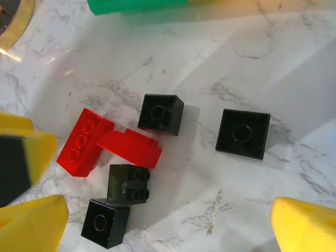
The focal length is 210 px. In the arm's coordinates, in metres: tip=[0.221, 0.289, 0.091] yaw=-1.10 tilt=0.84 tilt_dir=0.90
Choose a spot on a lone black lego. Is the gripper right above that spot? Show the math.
Lone black lego: at (243, 133)
Where the gripper would land: (212, 201)
Gap right in the picture ≈ 0.030 m
Gap up in the picture ≈ 0.046 m
Picture right, in the arm's axes = (cos(yaw), sin(yaw)) = (cos(-1.10), sin(-1.10)) = (0.454, -0.891)
Picture up, in the arm's axes = (-sin(yaw), cos(yaw)) = (0.891, 0.454)
Move = gap right · picture right + gap up · picture up = 0.030 · (0.454, -0.891) + 0.046 · (0.891, 0.454) = (0.055, -0.006) m
Target = tip + move = (0.221, 0.289) + (0.055, -0.006) = (0.276, 0.283) m
Length of the move = √(0.055² + (-0.006)²) = 0.055 m
Lined up (within 0.02 m)? 0.055 ≥ 0.02, so no
